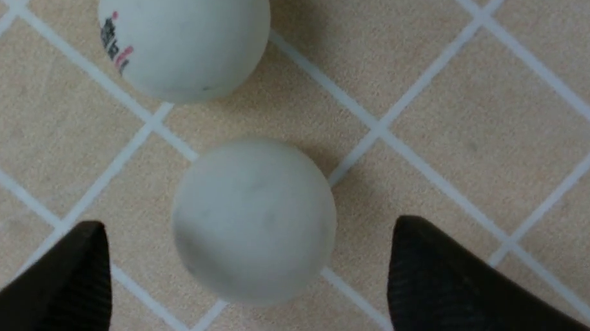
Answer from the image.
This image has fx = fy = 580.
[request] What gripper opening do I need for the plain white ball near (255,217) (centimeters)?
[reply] Just about 4 cm.
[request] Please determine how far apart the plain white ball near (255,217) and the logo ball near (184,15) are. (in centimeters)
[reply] approx 5 cm
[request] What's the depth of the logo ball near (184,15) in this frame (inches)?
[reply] Close to 5 in.
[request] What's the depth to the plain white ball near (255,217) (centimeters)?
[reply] That's 13 cm.
